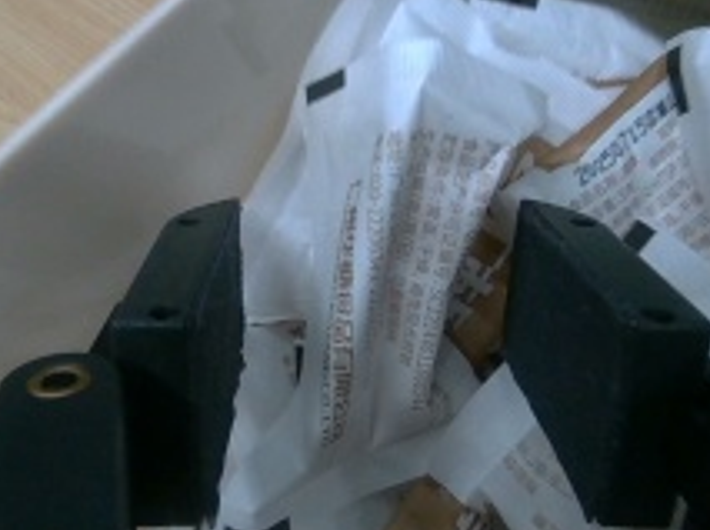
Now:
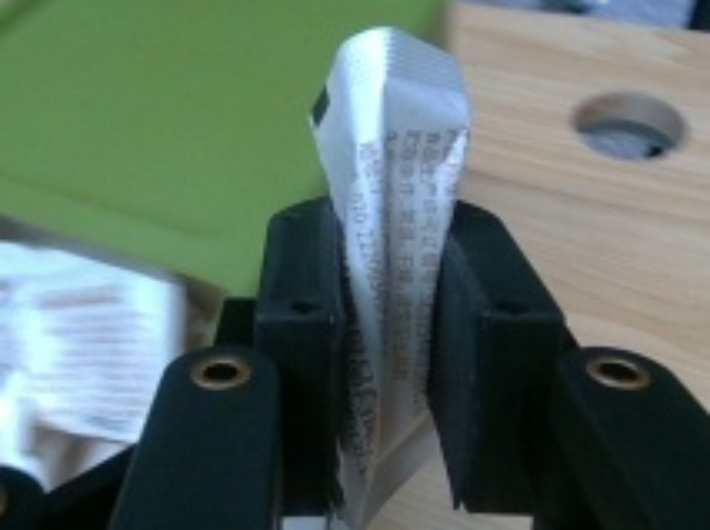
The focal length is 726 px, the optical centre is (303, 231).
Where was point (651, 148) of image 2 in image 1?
out of view
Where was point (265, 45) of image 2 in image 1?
out of view
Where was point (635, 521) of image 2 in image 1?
on the gripper
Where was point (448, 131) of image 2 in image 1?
moved
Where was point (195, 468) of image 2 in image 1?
on the gripper
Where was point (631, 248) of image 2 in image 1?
out of view
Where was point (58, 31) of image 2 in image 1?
out of view
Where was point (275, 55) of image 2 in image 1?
out of view
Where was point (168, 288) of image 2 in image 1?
out of view
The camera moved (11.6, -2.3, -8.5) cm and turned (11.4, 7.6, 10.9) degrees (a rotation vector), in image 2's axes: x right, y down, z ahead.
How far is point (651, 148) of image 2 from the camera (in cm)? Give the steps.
Same point in image 1: out of view, so can't triangulate
Depth ≈ 33.9 cm
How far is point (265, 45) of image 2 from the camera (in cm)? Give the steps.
Same point in image 1: out of view, so can't triangulate
Depth ≈ 19.9 cm
